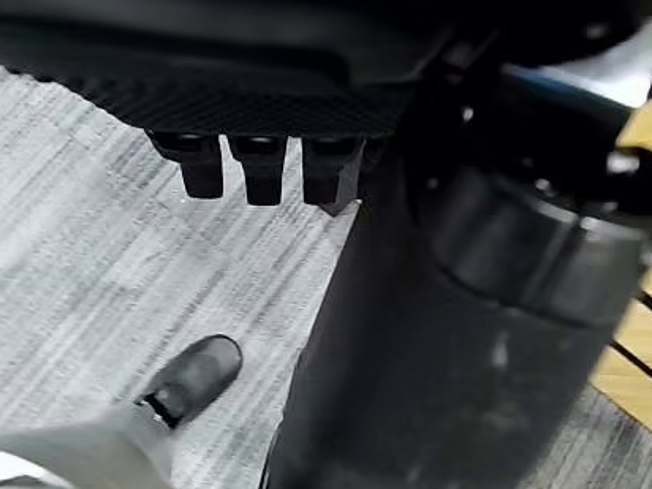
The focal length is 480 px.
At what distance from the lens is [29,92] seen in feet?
1.92

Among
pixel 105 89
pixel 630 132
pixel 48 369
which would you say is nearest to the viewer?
pixel 105 89

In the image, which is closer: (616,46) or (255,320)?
(616,46)

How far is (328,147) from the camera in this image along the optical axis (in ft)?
0.42

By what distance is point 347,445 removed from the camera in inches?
2.45

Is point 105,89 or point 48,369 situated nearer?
point 105,89

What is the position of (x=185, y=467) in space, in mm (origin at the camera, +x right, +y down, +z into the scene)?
(-162, 258, 541)

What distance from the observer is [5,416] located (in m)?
0.51

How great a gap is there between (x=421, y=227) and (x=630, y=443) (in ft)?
2.67

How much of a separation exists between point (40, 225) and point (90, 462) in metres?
0.46

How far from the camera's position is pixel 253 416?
56.9cm

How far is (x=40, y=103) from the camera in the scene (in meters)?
0.58

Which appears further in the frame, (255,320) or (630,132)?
(255,320)

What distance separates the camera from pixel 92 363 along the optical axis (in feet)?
1.78

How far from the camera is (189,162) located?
13.5cm

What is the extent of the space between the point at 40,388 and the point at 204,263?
23.1 centimetres

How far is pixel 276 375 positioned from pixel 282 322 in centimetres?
6.6

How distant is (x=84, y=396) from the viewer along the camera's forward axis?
533mm

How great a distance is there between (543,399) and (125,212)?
594mm

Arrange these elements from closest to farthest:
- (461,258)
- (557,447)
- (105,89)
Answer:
(461,258), (105,89), (557,447)

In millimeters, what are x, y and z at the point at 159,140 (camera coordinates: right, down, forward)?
(-40, -25, 114)

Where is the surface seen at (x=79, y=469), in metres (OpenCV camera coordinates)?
(-0.091, 0.083, 0.171)

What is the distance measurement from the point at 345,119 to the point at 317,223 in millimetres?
554
